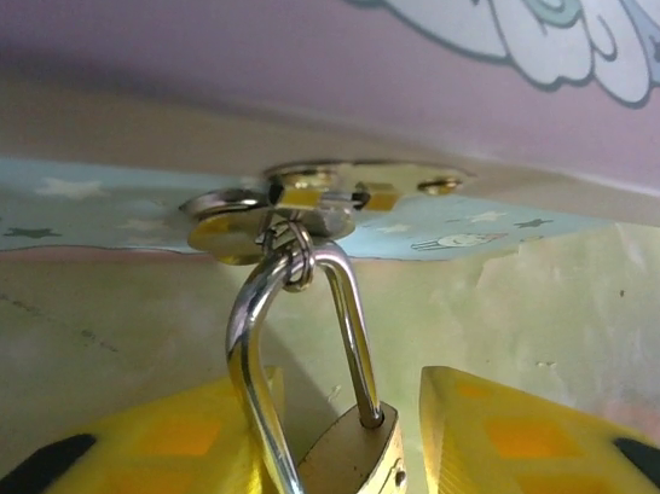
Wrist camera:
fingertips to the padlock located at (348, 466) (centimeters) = 2.0
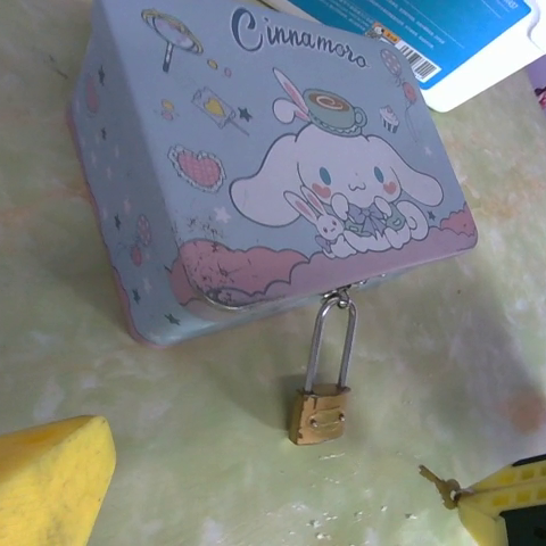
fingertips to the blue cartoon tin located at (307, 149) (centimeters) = 12.2
